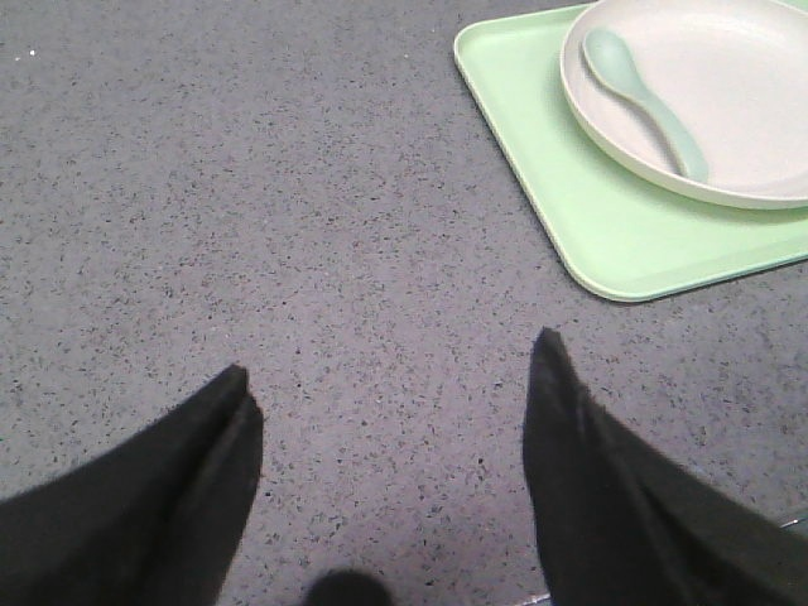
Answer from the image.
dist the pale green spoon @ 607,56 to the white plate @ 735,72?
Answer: They're about 10.3 centimeters apart.
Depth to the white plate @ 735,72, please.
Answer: Approximately 46.6 centimeters.
